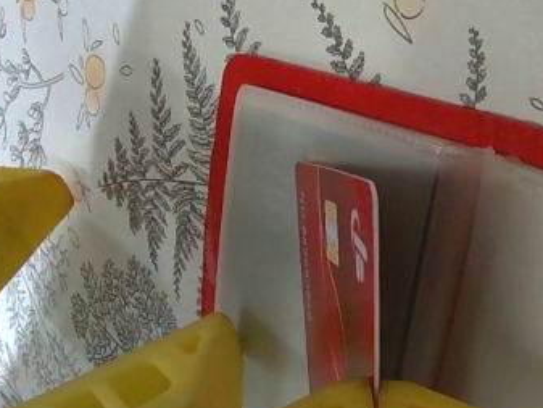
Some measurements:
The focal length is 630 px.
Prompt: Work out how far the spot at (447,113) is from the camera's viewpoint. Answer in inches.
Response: I'd say 4.4 in.

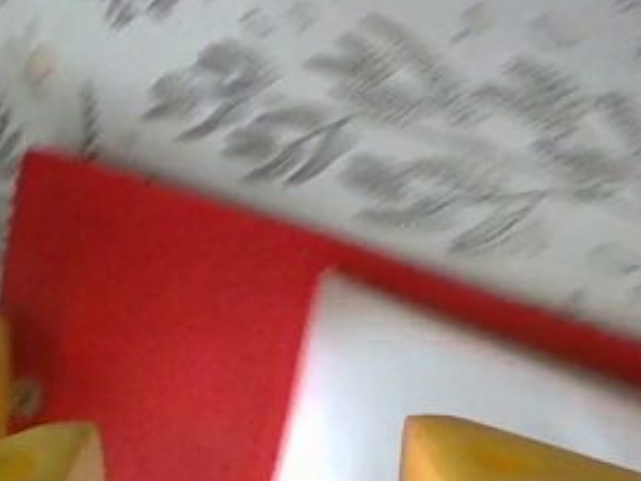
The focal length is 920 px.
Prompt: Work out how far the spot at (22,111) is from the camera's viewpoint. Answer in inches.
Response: I'd say 8.3 in.

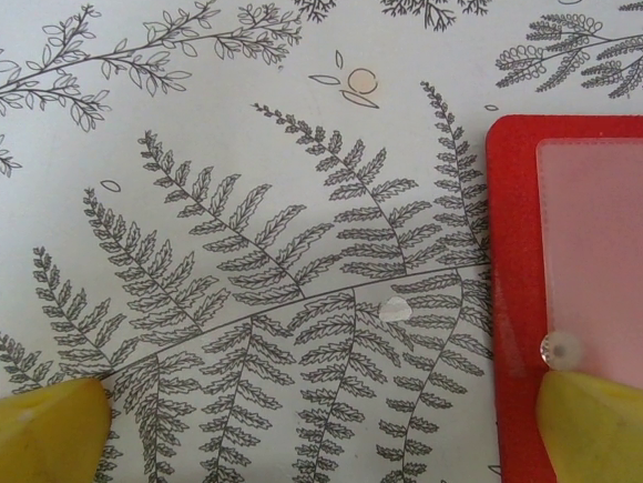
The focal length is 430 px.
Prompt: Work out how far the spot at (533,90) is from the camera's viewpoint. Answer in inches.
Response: I'd say 4.4 in.

